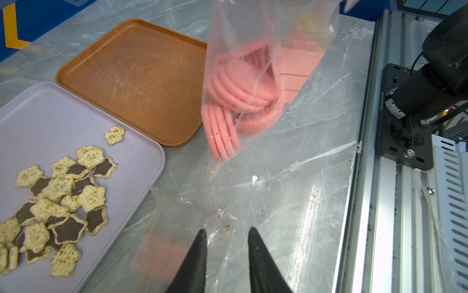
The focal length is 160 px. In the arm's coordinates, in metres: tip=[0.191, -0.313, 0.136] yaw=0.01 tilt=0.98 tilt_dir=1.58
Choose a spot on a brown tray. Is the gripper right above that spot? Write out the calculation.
Brown tray: pixel (137, 73)
Where the gripper would land: (229, 239)
Gap right in the image ≈ -0.179 m
Gap up in the image ≈ 0.270 m
Image right, in the arm's axes = (cos(yaw), sin(yaw)) = (cos(0.01), sin(0.01)) = (1.000, 0.010)
Image up, in the arm's axes = (-sin(yaw), cos(yaw)) = (-0.010, 1.000)
Move = gap right × image right + gap up × image up = -0.179 × (1.000, 0.010) + 0.270 × (-0.010, 1.000) = (-0.182, 0.268) m
New position = tip + move = (0.191, -0.313) + (-0.182, 0.268) = (0.009, -0.045) m
Distance to move = √((-0.182)² + 0.268²) = 0.324 m
Lined up (within 0.02 m)? 0.324 ≥ 0.02, so no
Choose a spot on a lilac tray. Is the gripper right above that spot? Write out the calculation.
Lilac tray: pixel (51, 123)
Where the gripper would land: (229, 239)
Gap right in the image ≈ -0.298 m
Gap up in the image ≈ 0.162 m
Image right, in the arm's axes = (cos(yaw), sin(yaw)) = (cos(0.01), sin(0.01)) = (1.000, 0.010)
Image up, in the arm's axes = (-sin(yaw), cos(yaw)) = (-0.010, 1.000)
Move = gap right × image right + gap up × image up = -0.298 × (1.000, 0.010) + 0.162 × (-0.010, 1.000) = (-0.300, 0.159) m
New position = tip + move = (0.191, -0.313) + (-0.300, 0.159) = (-0.109, -0.154) m
Distance to move = √((-0.300)² + 0.159²) = 0.340 m
Lined up (within 0.02 m)? 0.340 ≥ 0.02, so no
